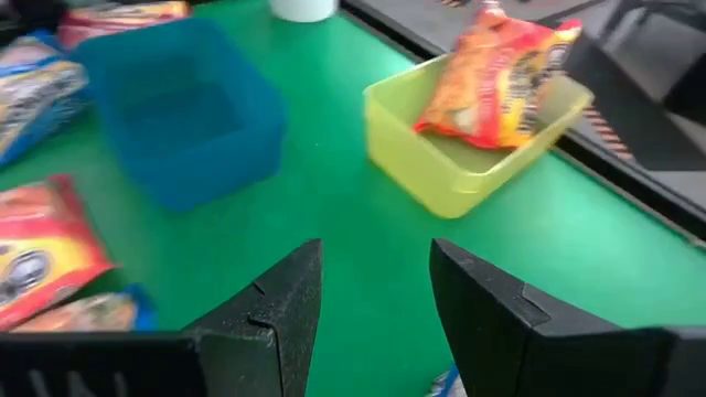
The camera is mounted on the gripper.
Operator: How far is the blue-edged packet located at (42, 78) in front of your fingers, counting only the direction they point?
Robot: Roughly 25.0 centimetres.
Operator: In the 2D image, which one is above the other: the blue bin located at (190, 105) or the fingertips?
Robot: The blue bin located at (190, 105).
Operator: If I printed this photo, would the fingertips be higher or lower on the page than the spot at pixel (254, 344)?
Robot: Higher.
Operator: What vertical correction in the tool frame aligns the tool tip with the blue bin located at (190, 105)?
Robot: 1.3 centimetres up.
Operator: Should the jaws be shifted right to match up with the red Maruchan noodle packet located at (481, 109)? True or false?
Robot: True.
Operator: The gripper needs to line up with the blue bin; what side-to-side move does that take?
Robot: 18.0 centimetres to the left.
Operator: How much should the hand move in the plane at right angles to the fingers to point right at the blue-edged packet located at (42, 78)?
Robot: 29.5 centimetres to the left; 4.2 centimetres up.
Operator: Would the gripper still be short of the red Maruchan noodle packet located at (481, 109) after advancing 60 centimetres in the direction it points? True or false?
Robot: False.
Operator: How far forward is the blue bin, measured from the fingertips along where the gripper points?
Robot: Roughly 29.3 centimetres.
